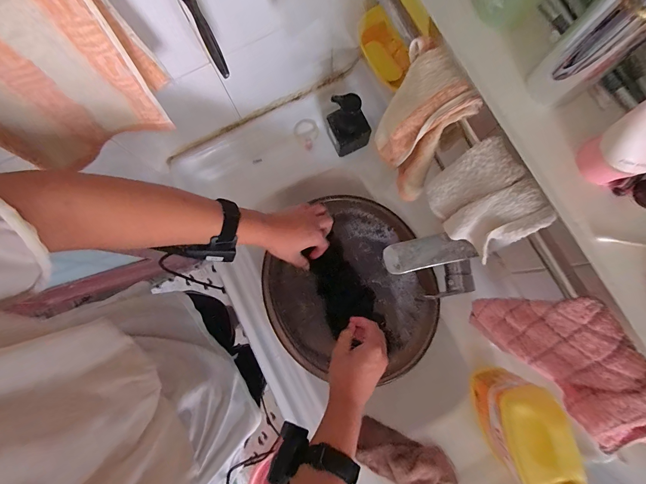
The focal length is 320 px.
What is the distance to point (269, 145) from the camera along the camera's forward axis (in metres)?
0.651

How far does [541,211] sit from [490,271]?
0.294m

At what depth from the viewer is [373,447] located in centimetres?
56.8

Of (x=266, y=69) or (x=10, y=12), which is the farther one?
(x=266, y=69)

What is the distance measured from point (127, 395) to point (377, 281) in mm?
422

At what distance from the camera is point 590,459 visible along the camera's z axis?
50.5cm

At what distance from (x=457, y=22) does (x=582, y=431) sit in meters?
0.629

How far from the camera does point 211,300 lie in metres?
0.839

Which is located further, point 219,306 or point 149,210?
point 219,306

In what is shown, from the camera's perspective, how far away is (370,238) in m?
0.616

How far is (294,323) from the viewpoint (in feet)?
1.984

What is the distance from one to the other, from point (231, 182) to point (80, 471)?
506 mm

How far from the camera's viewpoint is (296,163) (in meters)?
0.659

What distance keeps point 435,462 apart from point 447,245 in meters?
0.390

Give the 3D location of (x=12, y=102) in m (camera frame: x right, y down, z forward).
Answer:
(-0.293, -0.131, 0.303)

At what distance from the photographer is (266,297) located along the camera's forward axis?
1.830ft

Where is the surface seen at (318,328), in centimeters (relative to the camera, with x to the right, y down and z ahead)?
(-0.8, 16.2, 60.3)

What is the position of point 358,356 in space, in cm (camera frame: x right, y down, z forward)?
(5.1, 16.3, 45.7)

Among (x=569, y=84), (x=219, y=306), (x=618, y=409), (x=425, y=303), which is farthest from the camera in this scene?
(x=219, y=306)

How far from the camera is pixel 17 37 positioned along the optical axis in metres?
0.263

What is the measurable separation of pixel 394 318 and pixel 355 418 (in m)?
0.223

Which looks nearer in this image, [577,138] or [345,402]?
[577,138]

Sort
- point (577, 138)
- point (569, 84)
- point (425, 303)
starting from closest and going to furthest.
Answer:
point (569, 84), point (577, 138), point (425, 303)
